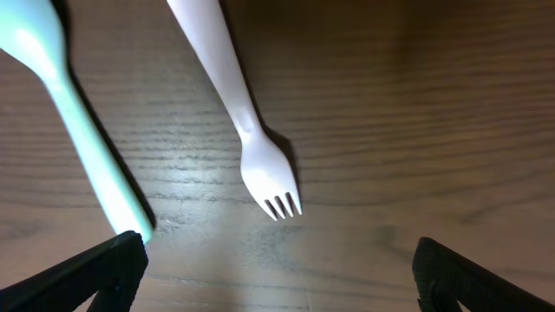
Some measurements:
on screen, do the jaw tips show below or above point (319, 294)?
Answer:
above
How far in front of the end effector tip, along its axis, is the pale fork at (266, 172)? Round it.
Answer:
about 0.06m
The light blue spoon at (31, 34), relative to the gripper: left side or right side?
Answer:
left
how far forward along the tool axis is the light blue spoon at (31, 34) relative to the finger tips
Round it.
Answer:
about 0.06m
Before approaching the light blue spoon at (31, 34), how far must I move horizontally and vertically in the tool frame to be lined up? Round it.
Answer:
left by 0.11m / up by 0.07m
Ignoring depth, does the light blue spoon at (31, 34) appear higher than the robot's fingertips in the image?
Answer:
yes
